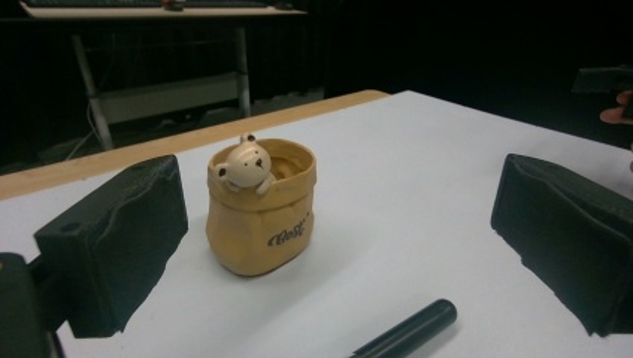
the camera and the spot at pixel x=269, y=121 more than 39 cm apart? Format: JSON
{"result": true}
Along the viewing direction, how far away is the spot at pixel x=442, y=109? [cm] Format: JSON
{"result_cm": 61.1}
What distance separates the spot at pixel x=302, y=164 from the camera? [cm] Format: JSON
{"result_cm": 25.4}
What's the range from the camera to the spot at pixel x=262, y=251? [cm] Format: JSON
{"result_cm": 22.3}
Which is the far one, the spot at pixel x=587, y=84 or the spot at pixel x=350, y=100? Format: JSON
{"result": "spot at pixel x=350, y=100"}
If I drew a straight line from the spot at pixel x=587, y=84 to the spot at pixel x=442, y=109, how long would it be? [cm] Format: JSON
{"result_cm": 27.2}
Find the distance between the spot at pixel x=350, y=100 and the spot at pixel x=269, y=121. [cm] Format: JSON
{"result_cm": 21.6}
